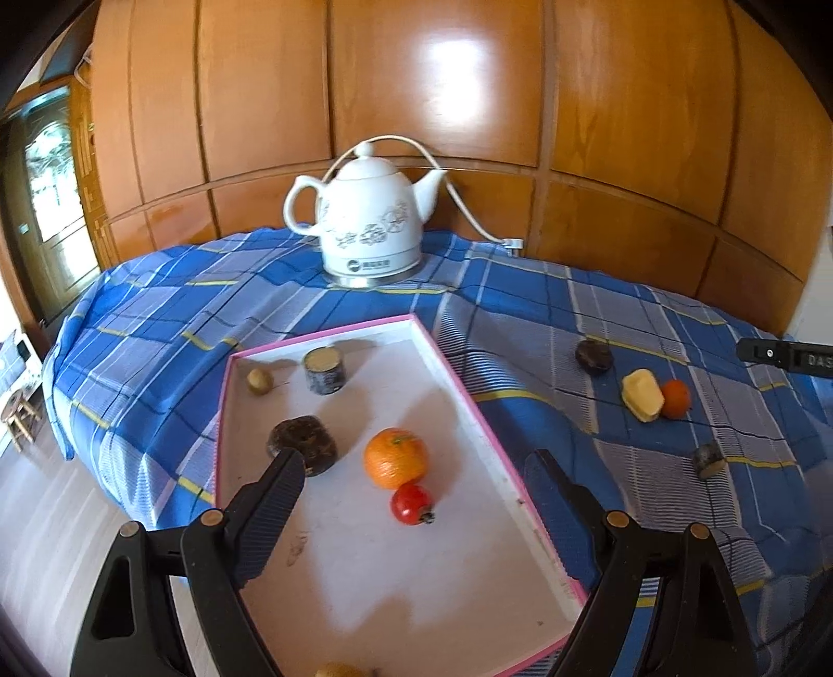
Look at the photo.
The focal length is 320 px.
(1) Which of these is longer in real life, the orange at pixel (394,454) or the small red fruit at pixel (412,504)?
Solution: the orange
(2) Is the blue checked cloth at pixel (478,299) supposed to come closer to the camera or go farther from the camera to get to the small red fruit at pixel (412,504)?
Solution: closer
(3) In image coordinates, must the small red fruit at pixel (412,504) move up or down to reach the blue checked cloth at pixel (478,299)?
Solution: up
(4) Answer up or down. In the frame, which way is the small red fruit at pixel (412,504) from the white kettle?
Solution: down
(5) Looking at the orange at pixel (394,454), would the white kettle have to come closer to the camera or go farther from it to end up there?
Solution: closer
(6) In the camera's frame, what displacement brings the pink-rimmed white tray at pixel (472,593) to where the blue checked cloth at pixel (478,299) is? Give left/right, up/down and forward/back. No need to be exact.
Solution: 0.05 m to the right, 0.21 m up, 0.24 m forward
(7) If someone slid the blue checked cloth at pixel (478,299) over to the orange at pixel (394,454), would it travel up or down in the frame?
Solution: down
